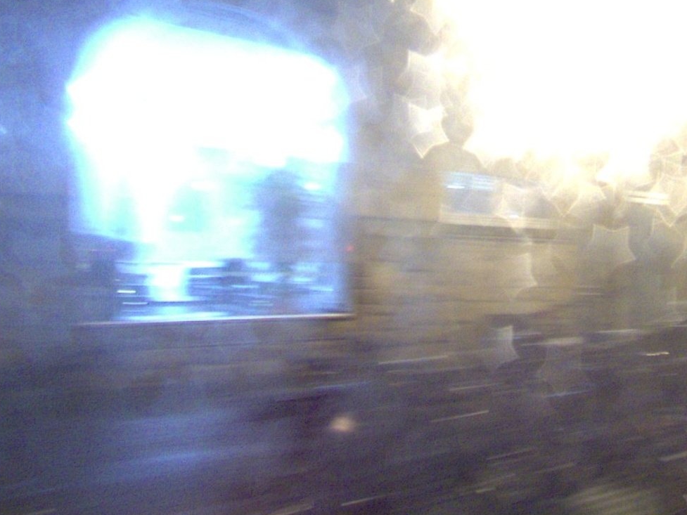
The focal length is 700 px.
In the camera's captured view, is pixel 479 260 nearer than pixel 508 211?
Yes

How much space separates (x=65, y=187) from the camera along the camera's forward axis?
641cm

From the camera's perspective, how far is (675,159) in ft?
34.4

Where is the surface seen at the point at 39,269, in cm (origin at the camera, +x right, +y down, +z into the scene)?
(-259, 10, 626)

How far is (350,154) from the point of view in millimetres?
7962

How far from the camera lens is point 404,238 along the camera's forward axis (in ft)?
26.9

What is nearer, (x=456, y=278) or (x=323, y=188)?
(x=323, y=188)

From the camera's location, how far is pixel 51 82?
6332 mm

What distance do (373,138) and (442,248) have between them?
151 cm

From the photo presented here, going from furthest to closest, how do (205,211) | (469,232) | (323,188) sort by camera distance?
(469,232)
(323,188)
(205,211)

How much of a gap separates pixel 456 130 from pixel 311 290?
2.71m

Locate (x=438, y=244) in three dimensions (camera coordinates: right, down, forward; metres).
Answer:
(1.17, -0.16, 8.40)

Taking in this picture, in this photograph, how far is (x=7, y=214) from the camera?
6.10 metres

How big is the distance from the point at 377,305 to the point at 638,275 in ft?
15.6

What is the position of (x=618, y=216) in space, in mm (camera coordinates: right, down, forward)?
(3846, -546, 9429)

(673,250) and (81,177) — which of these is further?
(673,250)

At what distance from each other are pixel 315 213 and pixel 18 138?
2.92 metres

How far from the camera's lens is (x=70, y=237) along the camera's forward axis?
6.39m

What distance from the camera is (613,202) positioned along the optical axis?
31.8 ft

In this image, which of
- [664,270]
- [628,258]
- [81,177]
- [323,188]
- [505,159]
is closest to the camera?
[81,177]

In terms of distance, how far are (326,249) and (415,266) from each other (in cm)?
116

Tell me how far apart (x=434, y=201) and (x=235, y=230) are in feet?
8.41

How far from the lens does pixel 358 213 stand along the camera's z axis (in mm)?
7976
